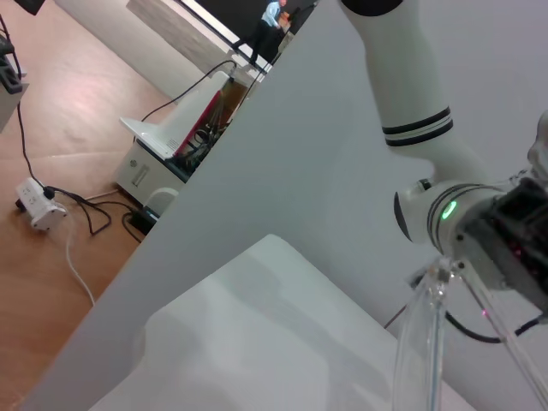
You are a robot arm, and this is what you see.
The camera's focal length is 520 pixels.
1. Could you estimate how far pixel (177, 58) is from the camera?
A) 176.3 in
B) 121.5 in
A
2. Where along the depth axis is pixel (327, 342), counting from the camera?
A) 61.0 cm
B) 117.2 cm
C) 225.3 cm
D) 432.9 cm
A
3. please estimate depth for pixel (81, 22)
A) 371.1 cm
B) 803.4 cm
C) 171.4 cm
A
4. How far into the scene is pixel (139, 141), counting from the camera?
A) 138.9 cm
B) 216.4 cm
B
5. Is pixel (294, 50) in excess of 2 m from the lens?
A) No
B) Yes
A
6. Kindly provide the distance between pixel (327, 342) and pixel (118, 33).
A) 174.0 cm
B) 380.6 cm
B
